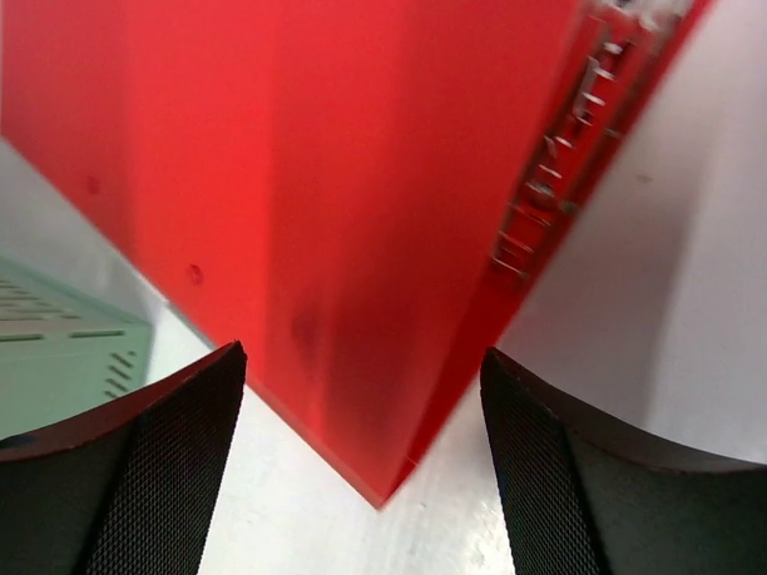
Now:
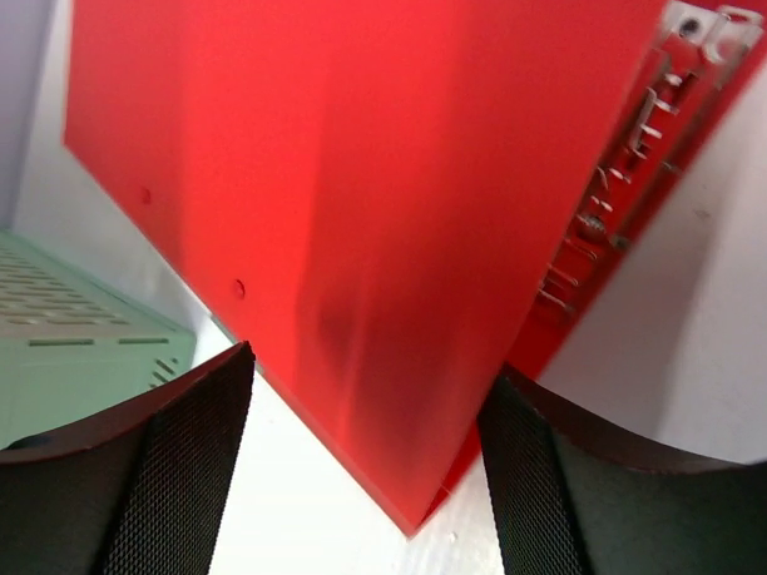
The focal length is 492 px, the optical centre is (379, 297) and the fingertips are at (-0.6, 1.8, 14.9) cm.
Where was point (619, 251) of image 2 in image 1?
[569, 216]
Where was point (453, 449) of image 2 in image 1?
[417, 417]
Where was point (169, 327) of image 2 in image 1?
[125, 319]
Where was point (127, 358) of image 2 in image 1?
[80, 353]
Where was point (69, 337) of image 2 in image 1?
[16, 333]
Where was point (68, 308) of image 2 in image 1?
[13, 305]
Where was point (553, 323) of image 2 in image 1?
[509, 289]
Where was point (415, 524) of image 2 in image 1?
[384, 497]
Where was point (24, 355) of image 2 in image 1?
out of view
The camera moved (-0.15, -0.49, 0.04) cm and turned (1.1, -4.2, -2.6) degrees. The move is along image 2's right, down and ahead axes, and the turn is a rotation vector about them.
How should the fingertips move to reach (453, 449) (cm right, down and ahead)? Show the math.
Same point in image 1: (417, 417)
Lens distortion: small
Without the rotation = (417, 417) rotated by (-1.1, 4.2, 2.6) degrees = (448, 431)
Disparity in y = 431 - 449 = -18 px
Pixels from centre = 431 - 297 = 134 px
Depth = (focal length × move down - pixels from centre × move ahead) / disparity = (492 × (-0.49) - 134 × 0.04) / (-18) = (-241.08 - 5.36) / (-18) = -246.44 / (-18) = 13.7 cm
Right of the camera = (x - centre x) × depth / focal length = (453 - 379) × 13.7 / 492 = 2.1 cm
Down from the camera = (y - centre y) × depth / focal length = (449 - 297) × 13.7 / 492 = 4.2 cm
From the fingertips = (right, down, depth) - fingertips = (2.1, 4.2, 13.7) - (-0.6, 1.8, 14.9) = (2.7, 2.4, -1.2) cm
Is that point where the fingertips would close? maybe
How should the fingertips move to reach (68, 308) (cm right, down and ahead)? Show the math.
Same point in image 1: (13, 305)
Lens distortion: small
Without the rotation = (13, 305) rotated by (-1.1, 4.2, 2.6) degrees = (66, 299)
Disparity in y = 299 - 308 = -9 px, too small to triangulate
Depth by eye ≈ 24.7 cm
Right of the camera ≈ -15.8 cm
Down from the camera ≈ 0.6 cm
From the fingertips = (right, down, depth) - fingertips = (-15.8, 0.6, 24.7) - (-0.6, 1.8, 14.9) = (-15.2, -1.2, 9.8) cm
Is that point where the fingertips would close? no
